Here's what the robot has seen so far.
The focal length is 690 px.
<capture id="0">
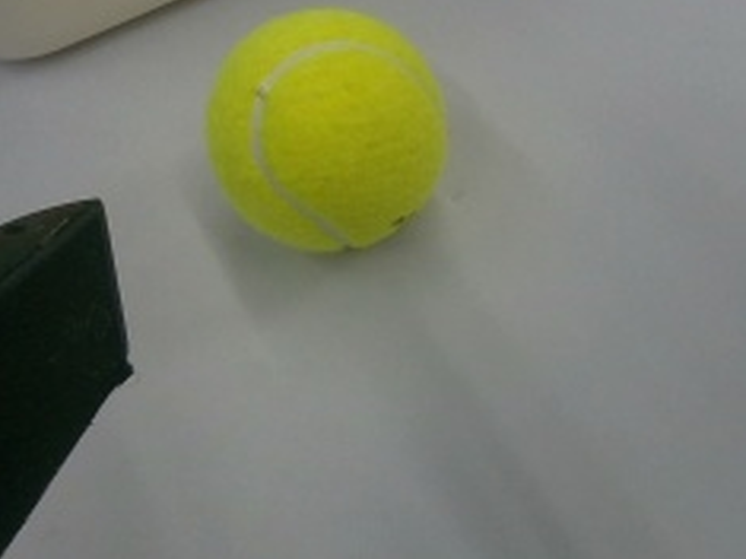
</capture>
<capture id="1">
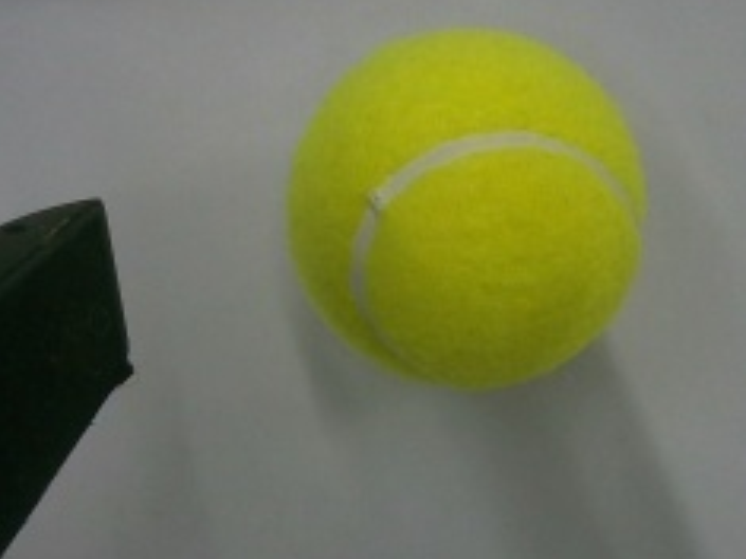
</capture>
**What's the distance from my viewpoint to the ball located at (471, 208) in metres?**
0.103

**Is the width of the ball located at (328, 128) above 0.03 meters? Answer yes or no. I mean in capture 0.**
yes

